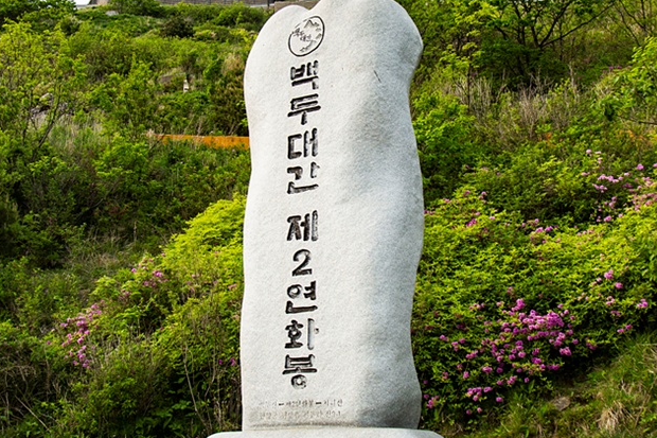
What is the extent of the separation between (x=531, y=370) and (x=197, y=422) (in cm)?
322

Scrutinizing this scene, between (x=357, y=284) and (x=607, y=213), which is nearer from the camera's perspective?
(x=357, y=284)

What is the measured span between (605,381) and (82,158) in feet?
34.0

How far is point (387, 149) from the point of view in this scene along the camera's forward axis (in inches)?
215

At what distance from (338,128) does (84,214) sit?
942cm

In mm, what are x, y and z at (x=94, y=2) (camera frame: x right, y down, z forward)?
(-13322, -12344, 48286)

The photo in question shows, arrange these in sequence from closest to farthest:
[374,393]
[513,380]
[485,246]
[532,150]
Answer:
[374,393] → [513,380] → [485,246] → [532,150]

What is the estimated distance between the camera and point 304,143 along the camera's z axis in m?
5.80

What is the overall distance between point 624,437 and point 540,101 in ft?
25.9

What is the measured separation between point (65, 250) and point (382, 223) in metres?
8.76

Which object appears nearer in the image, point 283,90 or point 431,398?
point 283,90

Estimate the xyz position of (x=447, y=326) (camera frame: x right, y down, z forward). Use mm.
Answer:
(1110, 991, 7986)

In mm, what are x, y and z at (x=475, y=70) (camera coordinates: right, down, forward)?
(2938, -2973, 16933)

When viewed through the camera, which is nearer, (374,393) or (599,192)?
(374,393)

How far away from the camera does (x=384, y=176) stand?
5.40 meters

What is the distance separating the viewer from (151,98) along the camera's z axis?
16082mm

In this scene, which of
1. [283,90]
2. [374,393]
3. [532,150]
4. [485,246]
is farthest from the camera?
[532,150]

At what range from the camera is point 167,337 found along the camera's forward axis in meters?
8.49

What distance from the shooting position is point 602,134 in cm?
1122

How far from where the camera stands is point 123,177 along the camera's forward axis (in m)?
14.2

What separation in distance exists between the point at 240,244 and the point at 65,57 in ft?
25.5

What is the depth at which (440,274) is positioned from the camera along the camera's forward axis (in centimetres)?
852

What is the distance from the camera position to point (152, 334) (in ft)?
30.7
